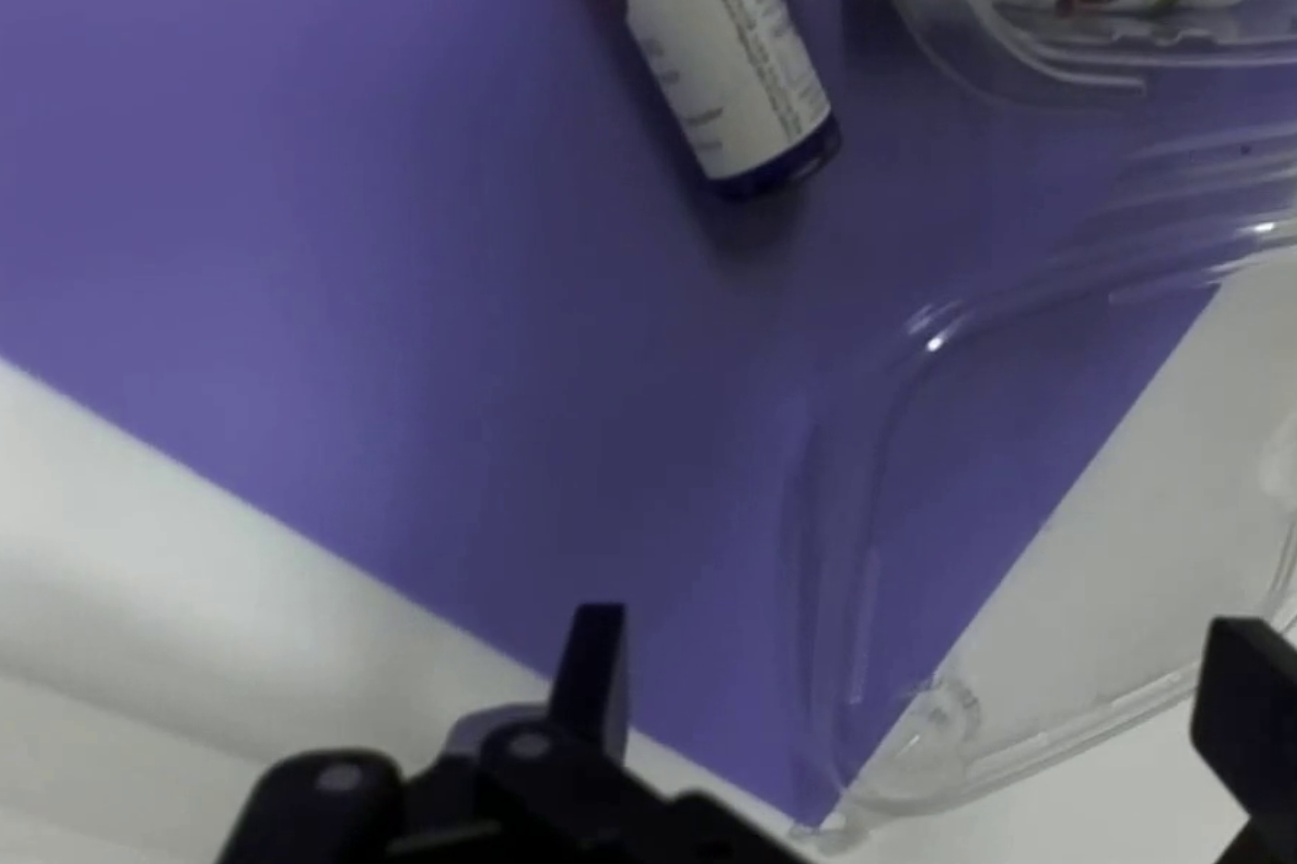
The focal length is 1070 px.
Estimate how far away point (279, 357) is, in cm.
17.2
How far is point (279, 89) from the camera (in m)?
0.16
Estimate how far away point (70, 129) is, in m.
0.15
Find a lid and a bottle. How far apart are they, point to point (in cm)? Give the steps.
Lid: pixel (1078, 488), depth ≈ 26.4 cm
Bottle: pixel (722, 45), depth ≈ 16.3 cm
Gap in the image plane ≈ 10.9 cm
Depth gap = 26.4 - 16.3 = 10.1 cm
Straight-line distance = sqrt(gap in the image plane^2 + depth gap^2) = sqrt(10.9^2 + 10.1^2) = 14.9 cm
